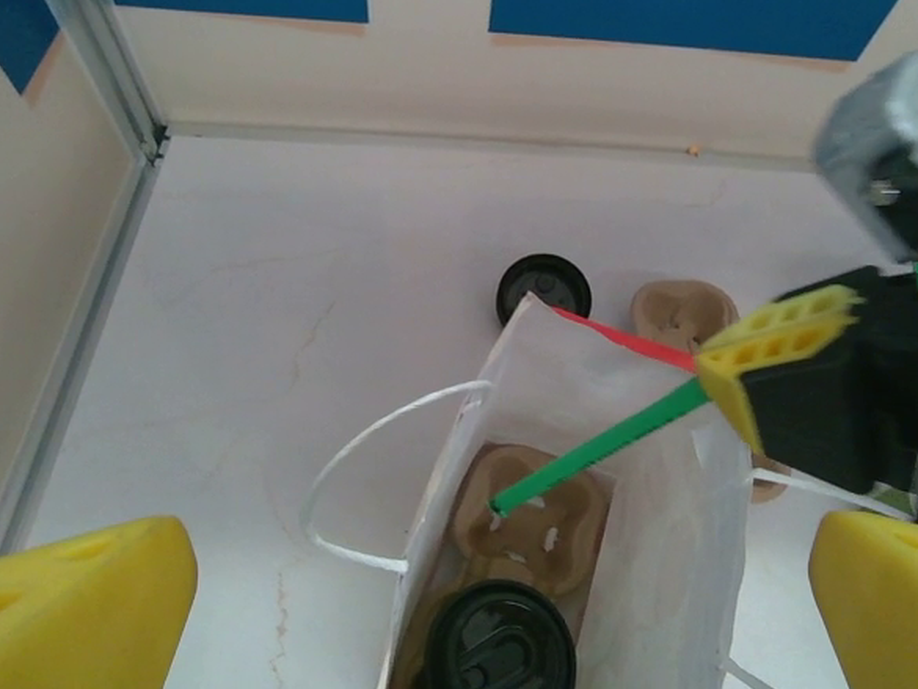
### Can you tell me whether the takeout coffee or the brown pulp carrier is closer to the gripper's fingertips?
takeout coffee

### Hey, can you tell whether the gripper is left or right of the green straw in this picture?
left

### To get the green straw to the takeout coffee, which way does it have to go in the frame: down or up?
down

